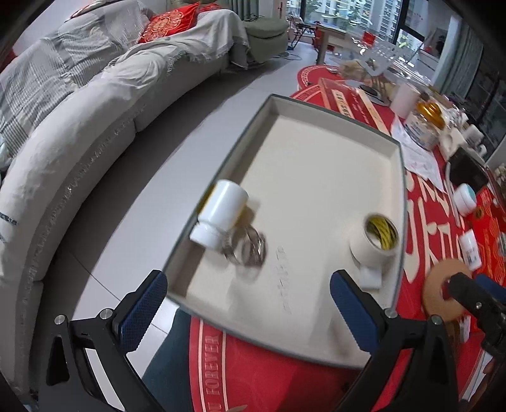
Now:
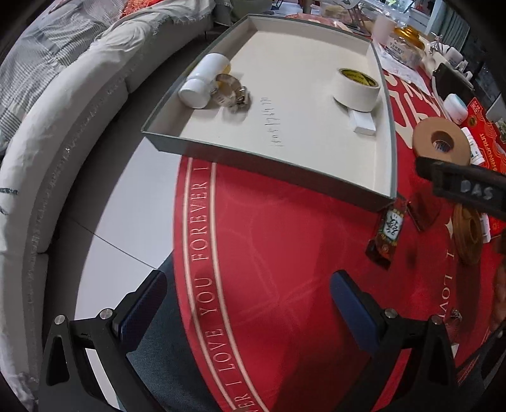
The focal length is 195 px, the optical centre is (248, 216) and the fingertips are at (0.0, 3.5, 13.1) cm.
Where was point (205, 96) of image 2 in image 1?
[218, 250]
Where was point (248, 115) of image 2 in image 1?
[262, 272]
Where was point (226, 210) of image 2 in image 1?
[236, 362]
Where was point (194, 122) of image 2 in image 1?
[204, 270]
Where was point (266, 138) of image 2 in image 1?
[277, 306]
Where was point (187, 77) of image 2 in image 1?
[199, 214]
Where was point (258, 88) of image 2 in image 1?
[274, 227]
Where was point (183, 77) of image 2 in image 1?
[195, 212]
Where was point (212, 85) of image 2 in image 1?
[226, 234]
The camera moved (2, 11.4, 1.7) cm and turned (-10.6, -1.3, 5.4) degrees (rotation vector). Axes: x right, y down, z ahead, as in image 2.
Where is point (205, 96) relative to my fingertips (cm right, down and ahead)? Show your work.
In image 1: (218, 250)
Lens distortion: too large to triangulate
Depth ≈ 15.6 cm
Right of the camera ≈ -4.1 cm
Down from the camera ≈ -11.4 cm
From the fingertips = (right, down, depth) - fingertips = (-4.1, -11.4, 15.6) - (0.0, 3.5, 13.1) = (-4.1, -14.9, 2.5) cm
If I closed now, would that point be between the fingertips? no
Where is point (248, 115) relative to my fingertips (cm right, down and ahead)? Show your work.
In image 1: (262, 272)
Lens distortion: too large to triangulate
Depth ≈ 16.8 cm
Right of the camera ≈ 0.0 cm
Down from the camera ≈ -9.7 cm
From the fingertips = (right, down, depth) - fingertips = (0.0, -9.7, 16.8) - (0.0, 3.5, 13.1) = (0.0, -13.2, 3.7) cm
If I closed now, would that point be between the fingertips? no
